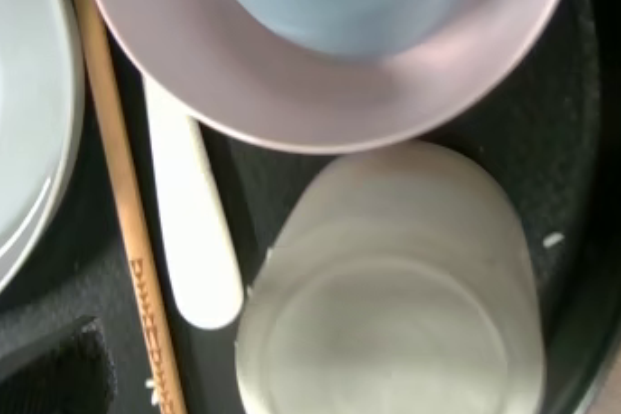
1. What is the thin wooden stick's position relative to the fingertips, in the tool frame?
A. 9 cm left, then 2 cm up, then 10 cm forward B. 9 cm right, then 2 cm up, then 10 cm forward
A
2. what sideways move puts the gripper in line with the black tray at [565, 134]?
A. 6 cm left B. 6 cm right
B
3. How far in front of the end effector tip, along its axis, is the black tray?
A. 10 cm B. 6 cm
A
